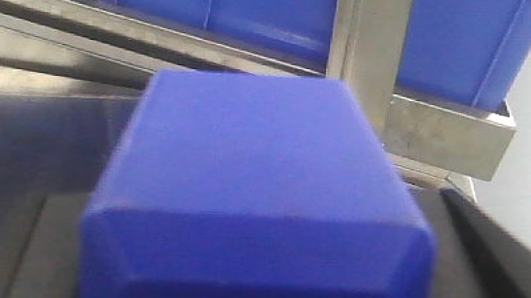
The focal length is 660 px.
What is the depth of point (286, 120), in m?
0.097
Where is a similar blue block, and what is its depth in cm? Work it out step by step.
Pixel: (257, 238)
Edge pixels: (81, 234), (431, 234)
Span in pixels = 431 − 81 = 350 px
Physical span ≈ 3.9 cm
Depth = focal length × physical span ÷ span in pixels = 660 × 3.9 ÷ 350 = 7.4 cm
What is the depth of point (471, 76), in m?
0.662
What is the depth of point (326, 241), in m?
0.073
